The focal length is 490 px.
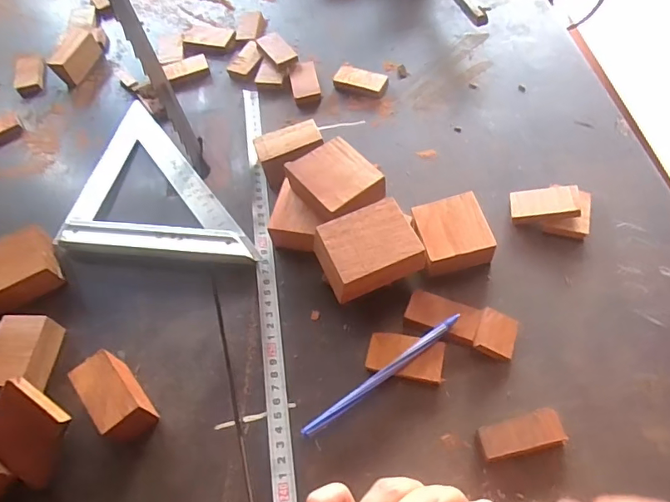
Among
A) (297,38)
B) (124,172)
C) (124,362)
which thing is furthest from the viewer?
(297,38)

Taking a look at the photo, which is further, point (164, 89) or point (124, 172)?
point (124, 172)

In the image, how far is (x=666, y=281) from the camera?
0.371 meters

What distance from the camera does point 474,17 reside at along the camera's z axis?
515 millimetres

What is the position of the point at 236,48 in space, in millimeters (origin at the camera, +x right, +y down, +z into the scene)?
(-113, -235, 577)

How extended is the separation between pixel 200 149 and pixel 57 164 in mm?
153

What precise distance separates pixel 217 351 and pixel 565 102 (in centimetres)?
40.8

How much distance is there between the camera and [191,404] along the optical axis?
14.35 inches

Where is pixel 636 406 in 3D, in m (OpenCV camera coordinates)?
(0.207, 0.107, 0.327)

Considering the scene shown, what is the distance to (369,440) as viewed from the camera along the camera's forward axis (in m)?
0.337

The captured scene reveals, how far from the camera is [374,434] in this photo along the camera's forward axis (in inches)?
13.32

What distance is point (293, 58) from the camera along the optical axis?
539mm

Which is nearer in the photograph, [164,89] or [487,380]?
[487,380]

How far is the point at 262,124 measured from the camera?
517 mm

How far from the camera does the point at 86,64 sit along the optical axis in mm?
580

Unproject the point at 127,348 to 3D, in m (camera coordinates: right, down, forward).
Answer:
(-0.162, 0.077, 0.395)

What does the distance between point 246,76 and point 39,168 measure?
23.4 cm

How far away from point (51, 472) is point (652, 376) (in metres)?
0.419

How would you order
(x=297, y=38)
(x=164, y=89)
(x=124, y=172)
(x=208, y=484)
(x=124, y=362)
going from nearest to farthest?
(x=208, y=484)
(x=124, y=362)
(x=164, y=89)
(x=124, y=172)
(x=297, y=38)

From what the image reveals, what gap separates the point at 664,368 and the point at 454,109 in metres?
0.300

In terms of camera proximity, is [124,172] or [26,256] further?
[124,172]

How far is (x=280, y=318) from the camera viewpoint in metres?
0.395

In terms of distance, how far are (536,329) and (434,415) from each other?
4.05 inches
